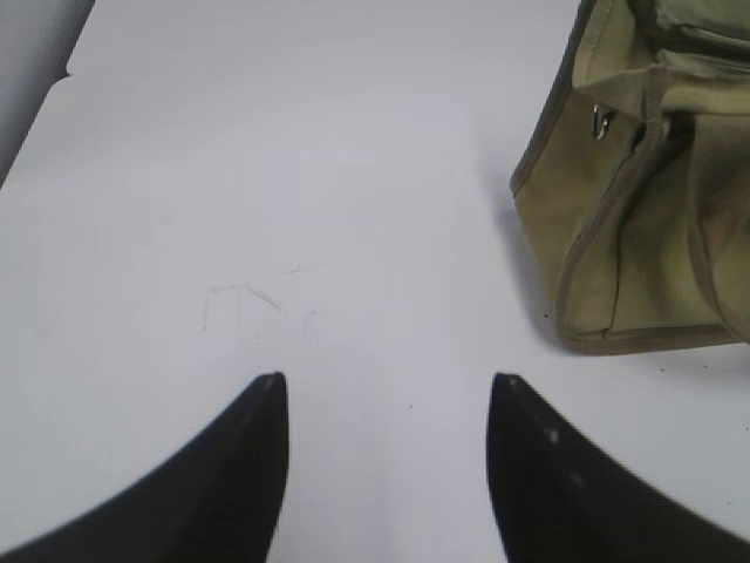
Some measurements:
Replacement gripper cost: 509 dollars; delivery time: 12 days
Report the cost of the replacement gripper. The replacement gripper costs 509 dollars.
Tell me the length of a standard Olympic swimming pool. 50 metres
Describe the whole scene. A mostly bare white surface with a few faint marks fills the view. An olive-tan fabric item with darker trim sits at the upper right, partly out of frame. Two dark gripper fingers reach in from the bottom.
quick check: the spot at (633, 233) left or right of the tool tip
Tell me briefly. The spot at (633, 233)? right.
Forward gap along the gripper's pointing direction between gripper tips and the spot at (633, 233), in cm? Tell me briefly. 20.7 centimeters along the approach axis.
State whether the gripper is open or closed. It is open.
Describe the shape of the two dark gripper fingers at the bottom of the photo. They are tapered, narrowing toward rounded tips.
